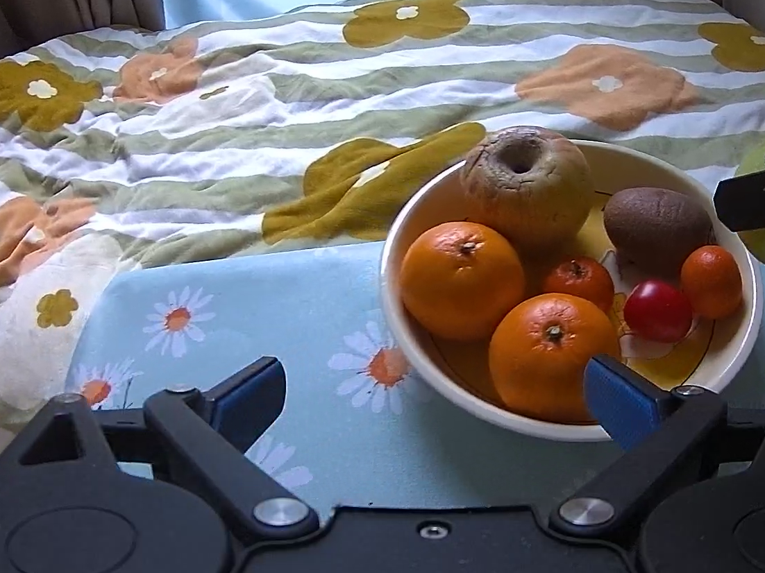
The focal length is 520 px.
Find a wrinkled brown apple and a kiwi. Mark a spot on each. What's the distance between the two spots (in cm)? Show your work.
Wrinkled brown apple: pixel (526, 188), depth ~ 25.3 cm
Kiwi: pixel (654, 223), depth ~ 25.9 cm
Gap in the image plane ~ 7.4 cm
Depth gap = 25.9 - 25.3 = 0.6 cm
Total distance = sqrt(gap in the image plane**2 + depth gap**2) = sqrt(7.4**2 + 0.6**2) = 7.4 cm
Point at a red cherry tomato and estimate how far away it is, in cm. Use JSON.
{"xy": [656, 311], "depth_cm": 23.3}
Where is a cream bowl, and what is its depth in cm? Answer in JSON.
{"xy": [743, 313], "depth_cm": 21.9}
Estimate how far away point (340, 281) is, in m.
0.31
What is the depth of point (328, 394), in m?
0.25
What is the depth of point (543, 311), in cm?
21.1
